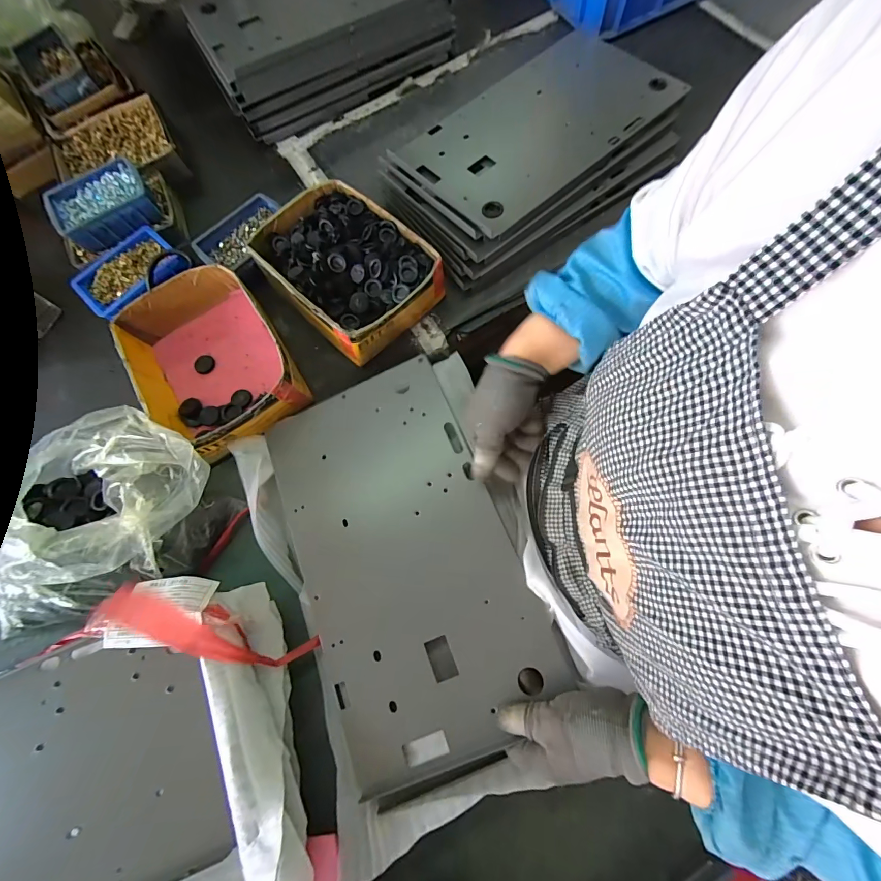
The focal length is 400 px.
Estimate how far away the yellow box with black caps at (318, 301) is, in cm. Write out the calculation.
Edge pixels: (288, 202), (412, 327)
Actual size ≈ 26.4 cm
Size in pixels = √((412 - 288)² + (327 - 202)²) = 176 px
Depth = focal length · actual size / size in pixels = 400 · 26.4 / 176 = 60.0 cm
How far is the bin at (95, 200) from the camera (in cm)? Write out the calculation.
Edge pixels: (56, 231), (147, 186)
Actual size ≈ 17.0 cm
Size in pixels = √((147 - 56)² + (231 - 186)²) = 102 px
Depth = focal length · actual size / size in pixels = 400 · 17.0 / 102 = 66.7 cm
